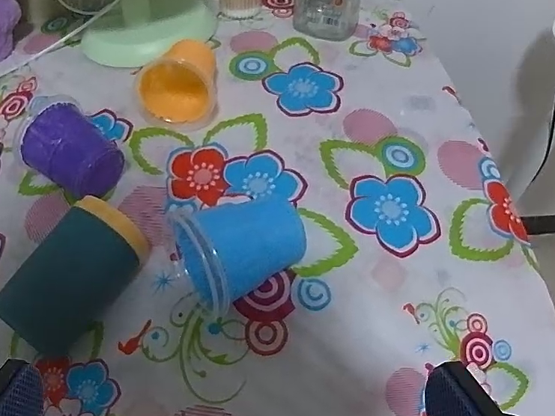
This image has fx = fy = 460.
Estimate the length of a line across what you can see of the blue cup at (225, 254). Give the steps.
Physical size ≈ 8.7 cm
Opposite edges: (182, 267), (304, 231)
Size in the image = sqrt((304 - 182)^2 + (267 - 231)^2) = 127 px
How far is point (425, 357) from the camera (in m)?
0.299
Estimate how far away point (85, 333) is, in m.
0.323
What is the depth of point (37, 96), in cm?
49.2
